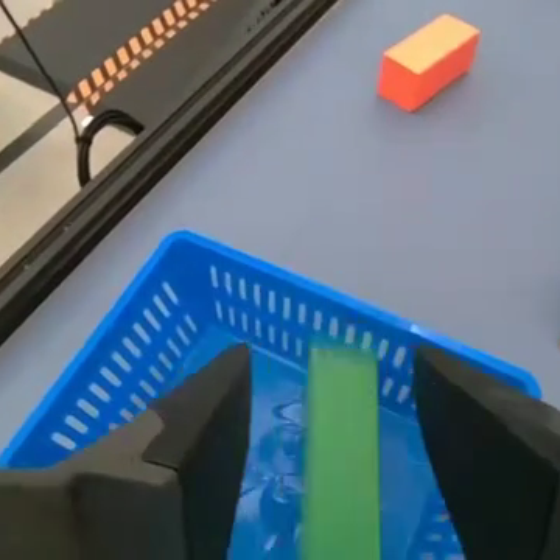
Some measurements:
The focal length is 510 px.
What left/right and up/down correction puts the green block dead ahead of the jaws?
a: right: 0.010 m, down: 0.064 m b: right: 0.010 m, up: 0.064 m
a
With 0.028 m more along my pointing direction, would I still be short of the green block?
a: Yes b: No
a
